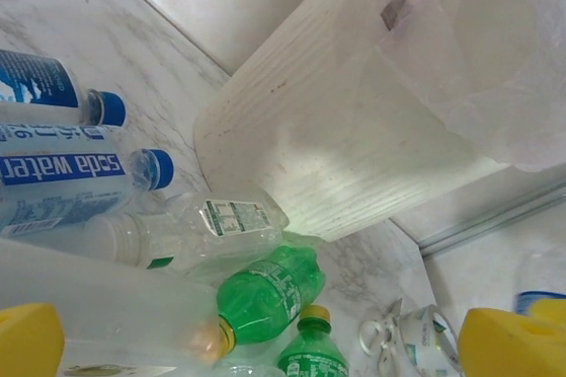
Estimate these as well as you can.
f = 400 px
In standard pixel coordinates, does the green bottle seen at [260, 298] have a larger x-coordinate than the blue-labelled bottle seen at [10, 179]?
Yes.
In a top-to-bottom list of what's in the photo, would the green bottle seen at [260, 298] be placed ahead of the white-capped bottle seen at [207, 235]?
No.
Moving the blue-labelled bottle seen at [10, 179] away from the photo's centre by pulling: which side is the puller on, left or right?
Left.
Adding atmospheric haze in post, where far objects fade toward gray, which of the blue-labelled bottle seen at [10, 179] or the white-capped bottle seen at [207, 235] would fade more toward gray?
The white-capped bottle.
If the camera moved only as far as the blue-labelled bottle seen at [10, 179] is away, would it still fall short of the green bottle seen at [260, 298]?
Yes.
